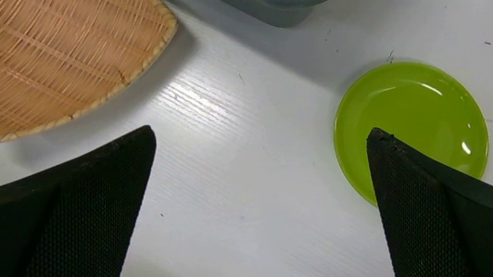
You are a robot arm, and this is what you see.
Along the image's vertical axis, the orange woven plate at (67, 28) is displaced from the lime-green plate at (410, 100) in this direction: up.
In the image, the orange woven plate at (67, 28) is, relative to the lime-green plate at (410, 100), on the left.
